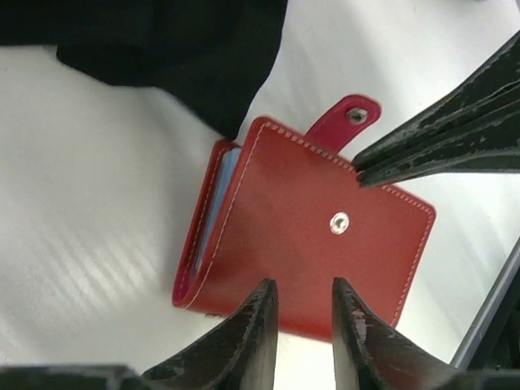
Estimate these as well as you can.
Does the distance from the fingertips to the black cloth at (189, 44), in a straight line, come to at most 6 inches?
yes

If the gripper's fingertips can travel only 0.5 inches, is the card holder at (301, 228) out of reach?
yes

